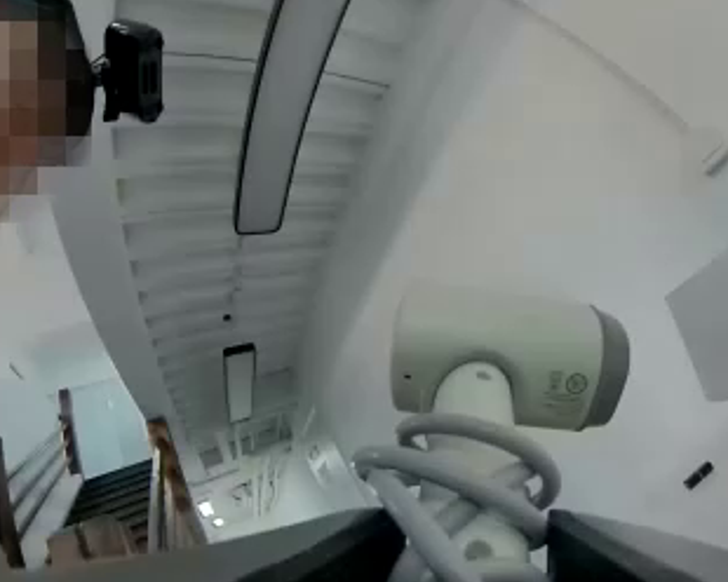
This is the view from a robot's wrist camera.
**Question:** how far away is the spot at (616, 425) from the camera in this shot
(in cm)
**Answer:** The camera is separated from the spot at (616, 425) by 81 cm.

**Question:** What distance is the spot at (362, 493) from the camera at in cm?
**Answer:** The scene depth at the spot at (362, 493) is 283 cm.

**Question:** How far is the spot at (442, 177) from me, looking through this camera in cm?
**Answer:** The scene depth at the spot at (442, 177) is 145 cm.

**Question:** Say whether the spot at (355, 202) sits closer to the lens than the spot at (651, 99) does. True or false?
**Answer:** false

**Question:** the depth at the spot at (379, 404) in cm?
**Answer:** The camera's distance to the spot at (379, 404) comes out to 224 cm.

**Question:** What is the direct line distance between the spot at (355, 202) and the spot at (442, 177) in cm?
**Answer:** The vector from the spot at (355, 202) to the spot at (442, 177) has a length of 84 cm.

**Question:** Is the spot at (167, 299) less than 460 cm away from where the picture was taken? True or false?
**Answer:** true

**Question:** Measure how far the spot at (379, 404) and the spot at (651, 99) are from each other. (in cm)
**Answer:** The estimated distance from the spot at (651, 99) to the spot at (379, 404) is 210 cm.

